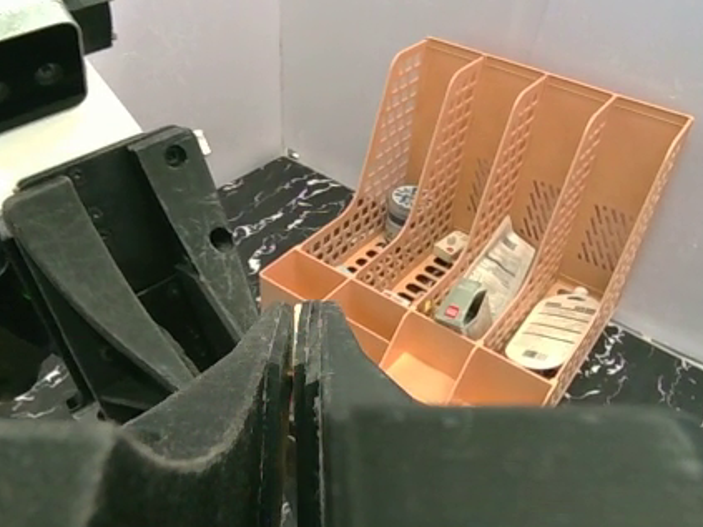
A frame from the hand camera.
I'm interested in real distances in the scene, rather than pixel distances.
As the crow flies, pixel (x=487, y=374) to pixel (x=110, y=305) is 51.9 centimeters.
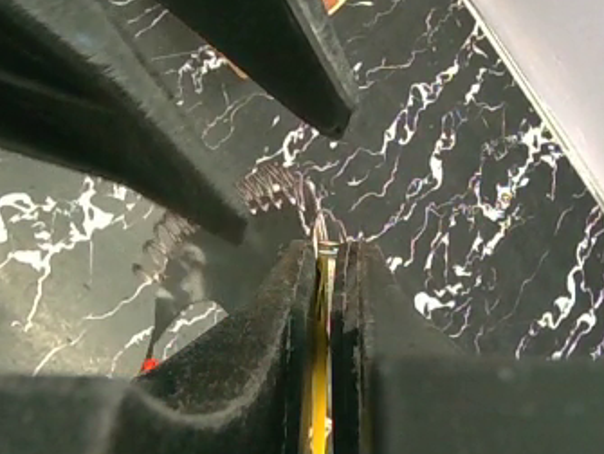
As the crow flies, pixel (x=404, y=136) to pixel (x=410, y=78) is 6.2 centimeters.
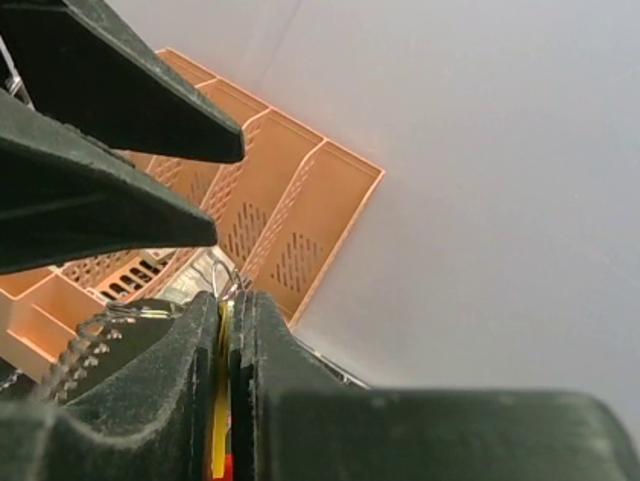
As the crow flies, pixel (x=140, y=207) to pixel (x=531, y=128) is 59.2 centimeters.
